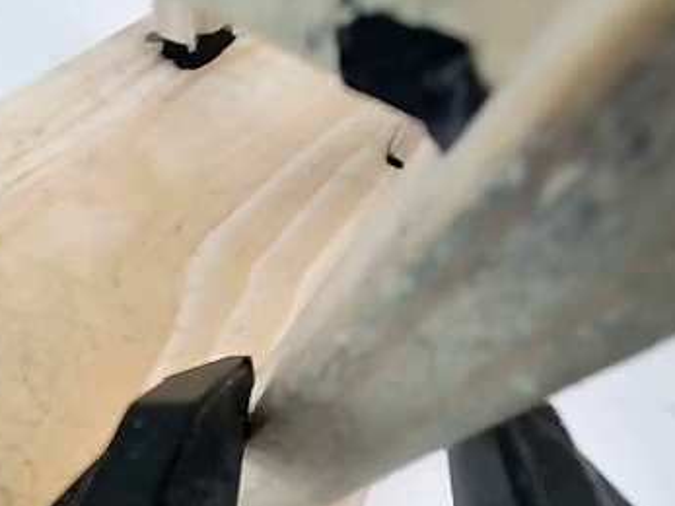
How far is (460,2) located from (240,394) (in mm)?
57

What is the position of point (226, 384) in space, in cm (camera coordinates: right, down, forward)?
(-1.5, 1.8, 7.8)

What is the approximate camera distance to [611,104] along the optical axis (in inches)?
1.73

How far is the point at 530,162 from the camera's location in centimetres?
4.8

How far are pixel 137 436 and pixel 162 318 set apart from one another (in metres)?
0.074

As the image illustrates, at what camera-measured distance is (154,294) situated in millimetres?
141

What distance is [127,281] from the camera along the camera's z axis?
14.1cm

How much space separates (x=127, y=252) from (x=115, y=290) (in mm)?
13

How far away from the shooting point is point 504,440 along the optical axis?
0.062 meters

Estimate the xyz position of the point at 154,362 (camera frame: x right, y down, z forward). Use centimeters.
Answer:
(-4.1, 2.5, 12.8)

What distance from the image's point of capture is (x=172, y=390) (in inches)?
2.92

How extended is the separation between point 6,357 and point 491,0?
4.50 inches

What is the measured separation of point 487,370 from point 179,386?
0.131 feet

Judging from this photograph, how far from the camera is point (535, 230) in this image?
52mm

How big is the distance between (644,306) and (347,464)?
0.045 meters

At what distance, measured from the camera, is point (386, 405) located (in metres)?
0.066

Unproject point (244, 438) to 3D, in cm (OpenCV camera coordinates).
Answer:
(-1.4, 2.8, 8.5)

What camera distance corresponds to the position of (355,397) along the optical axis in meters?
0.068
